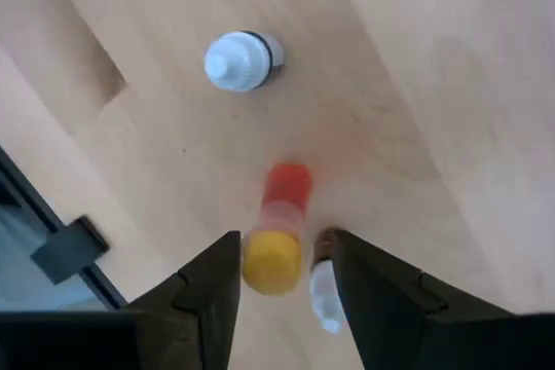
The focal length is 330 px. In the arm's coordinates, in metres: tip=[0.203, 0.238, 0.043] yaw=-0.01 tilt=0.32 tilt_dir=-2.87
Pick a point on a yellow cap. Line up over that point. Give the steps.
Yellow cap: pixel (272, 260)
Spot straight below the gripper: (285, 244)
Offset right in the image ~ -0.001 m
Offset up in the image ~ 0.002 m
Image right, in the arm's axes = (cos(yaw), sin(yaw)) = (cos(-0.01), sin(-0.01)) = (1.000, -0.010)
Image up, in the arm's axes = (-sin(yaw), cos(yaw)) = (0.010, 1.000)
Move = offset right * image right + offset up * image up = -0.001 * (1.000, -0.010) + 0.002 * (0.010, 1.000) = (-0.001, 0.002) m
Goal = tip + move = (0.203, 0.238) + (-0.001, 0.002) = (0.202, 0.240) m
Length of the move = sqrt((-0.001)**2 + 0.002**2) = 0.002 m
Lined up before the move (within 0.02 m)? 0.002 < 0.02, so yes
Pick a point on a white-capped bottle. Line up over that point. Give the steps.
White-capped bottle: pixel (323, 298)
Spot straight below the gripper: (285, 244)
Offset right in the image ~ 0.014 m
Offset up in the image ~ -0.027 m
Image right, in the arm's axes = (cos(yaw), sin(yaw)) = (cos(-0.01), sin(-0.01)) = (1.000, -0.010)
Image up, in the arm's axes = (-sin(yaw), cos(yaw)) = (0.010, 1.000)
Move = offset right * image right + offset up * image up = 0.014 * (1.000, -0.010) + (-0.027) * (0.010, 1.000) = (0.014, -0.027) m
Goal = tip + move = (0.203, 0.238) + (0.014, -0.027) = (0.217, 0.211) m
Length of the move = sqrt(0.014**2 + (-0.027)**2) = 0.030 m
Lined up before the move (within 0.02 m)? 0.030 >= 0.02, so no
